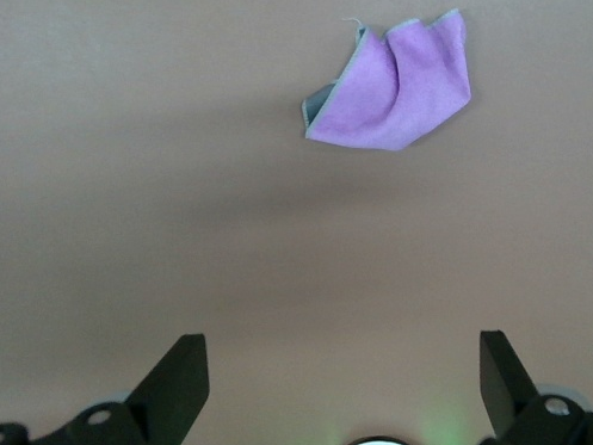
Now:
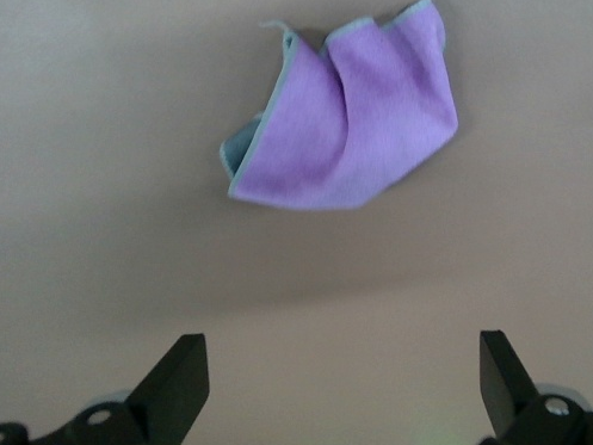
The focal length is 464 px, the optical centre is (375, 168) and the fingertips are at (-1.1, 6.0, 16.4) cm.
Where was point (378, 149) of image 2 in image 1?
[417, 103]
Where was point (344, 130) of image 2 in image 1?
[395, 90]
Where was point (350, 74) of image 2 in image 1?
[402, 53]
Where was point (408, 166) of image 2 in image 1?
[436, 122]
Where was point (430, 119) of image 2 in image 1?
[453, 89]
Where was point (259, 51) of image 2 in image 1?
[338, 39]
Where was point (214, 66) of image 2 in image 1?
[306, 45]
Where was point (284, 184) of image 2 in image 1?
[348, 128]
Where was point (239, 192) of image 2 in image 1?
[314, 133]
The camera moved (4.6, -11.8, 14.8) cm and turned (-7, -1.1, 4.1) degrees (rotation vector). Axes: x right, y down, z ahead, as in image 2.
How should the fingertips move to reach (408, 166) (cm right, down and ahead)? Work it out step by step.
Same point in image 1: (436, 122)
Lens distortion: small
Corrected for the turn = (436, 122) rotated by (7, 1.1, -4.1) degrees = (441, 59)
Disparity in y = 59 - 166 = -107 px
Pixels from centre = 59 - 168 = -109 px
Depth = (focal length × move down - pixels from centre × move ahead) / disparity = (464 × (-11.8) - (-109) × 14.8) / (-107) = (-5475.2 - (-1613.2)) / (-107) = -3862 / (-107) = 36.1 cm
Right of the camera = (x - centre x) × depth / focal length = (408 - 375) × 36.1 / 464 = 2.6 cm
Down from the camera = (y - centre y) × depth / focal length = (166 - 168) × 36.1 / 464 = -0.2 cm
From the fingertips = (right, down, depth) - fingertips = (2.6, -0.2, 36.1) - (-1.1, 6.0, 16.4) = (3.7, -6.2, 19.7) cm
Between the fingers? no
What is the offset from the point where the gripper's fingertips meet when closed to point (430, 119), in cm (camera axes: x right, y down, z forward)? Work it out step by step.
Same point in image 1: (453, 89)
Lens distortion: small
Corrected for the turn = (453, 89) rotated by (7, 1.1, -4.1) degrees = (457, 23)
Disparity in y = 23 - 119 = -96 px
Pixels from centre = 23 - 168 = -145 px
Depth = (focal length × move down - pixels from centre × move ahead) / disparity = (464 × (-11.8) - (-145) × 14.8) / (-96) = (-5475.2 - (-2146)) / (-96) = -3329.2 / (-96) = 34.7 cm
Right of the camera = (x - centre x) × depth / focal length = (430 - 375) × 34.7 / 464 = 4.1 cm
Down from the camera = (y - centre y) × depth / focal length = (119 - 168) × 34.7 / 464 = -3.7 cm
From the fingertips = (right, down, depth) - fingertips = (4.1, -3.7, 34.7) - (-1.1, 6.0, 16.4) = (5.2, -9.7, 18.3) cm
Between the fingers? no
